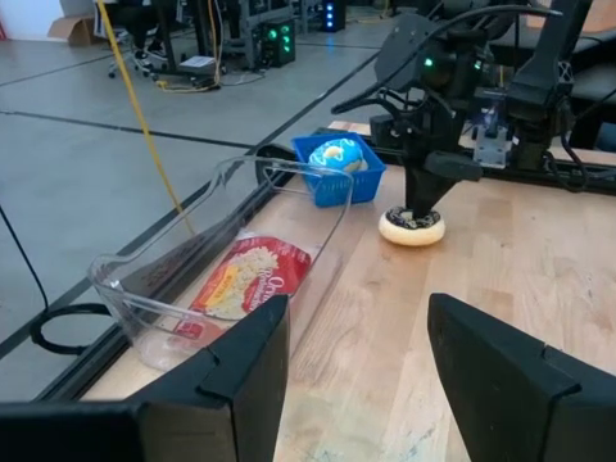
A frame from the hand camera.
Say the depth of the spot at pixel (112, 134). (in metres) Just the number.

3.190

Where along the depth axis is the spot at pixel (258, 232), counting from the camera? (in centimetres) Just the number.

55.8

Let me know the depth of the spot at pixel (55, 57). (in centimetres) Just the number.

527.7

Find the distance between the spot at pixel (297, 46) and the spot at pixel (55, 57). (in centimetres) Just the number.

304.6

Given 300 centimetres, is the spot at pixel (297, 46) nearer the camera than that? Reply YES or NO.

NO.

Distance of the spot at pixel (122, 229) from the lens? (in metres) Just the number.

2.098

